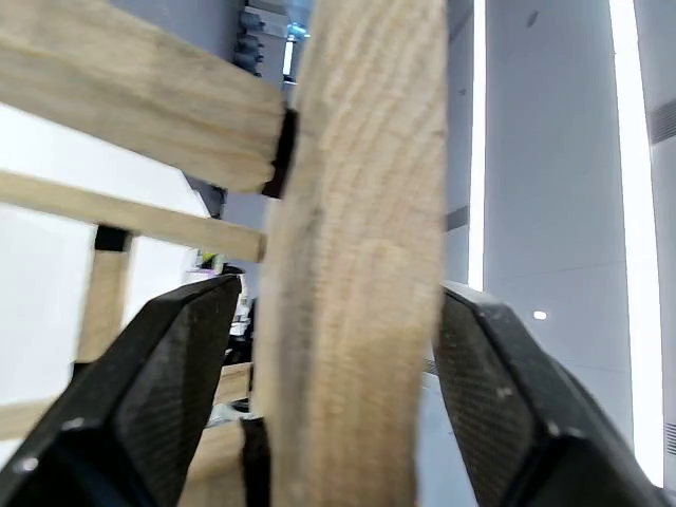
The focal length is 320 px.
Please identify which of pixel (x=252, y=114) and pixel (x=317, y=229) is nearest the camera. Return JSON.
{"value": "pixel (x=317, y=229)"}
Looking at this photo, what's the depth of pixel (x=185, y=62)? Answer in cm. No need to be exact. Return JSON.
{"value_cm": 8}
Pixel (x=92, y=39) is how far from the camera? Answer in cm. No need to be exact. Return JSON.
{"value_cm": 7}
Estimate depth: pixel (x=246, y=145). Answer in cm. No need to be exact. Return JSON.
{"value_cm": 9}
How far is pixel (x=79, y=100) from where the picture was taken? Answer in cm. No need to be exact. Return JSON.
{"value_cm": 8}
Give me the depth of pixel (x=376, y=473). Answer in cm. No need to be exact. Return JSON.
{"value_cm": 6}
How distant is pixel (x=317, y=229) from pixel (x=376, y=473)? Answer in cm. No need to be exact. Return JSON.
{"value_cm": 5}
